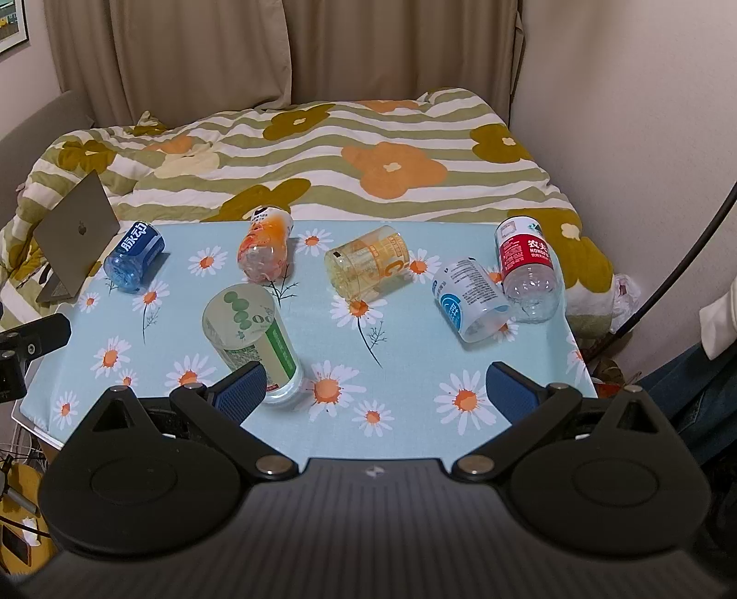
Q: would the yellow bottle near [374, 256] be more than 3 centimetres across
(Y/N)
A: Y.
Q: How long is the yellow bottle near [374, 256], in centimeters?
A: 9.3 centimetres.
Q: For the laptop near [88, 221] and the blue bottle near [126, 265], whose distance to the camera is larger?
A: The laptop.
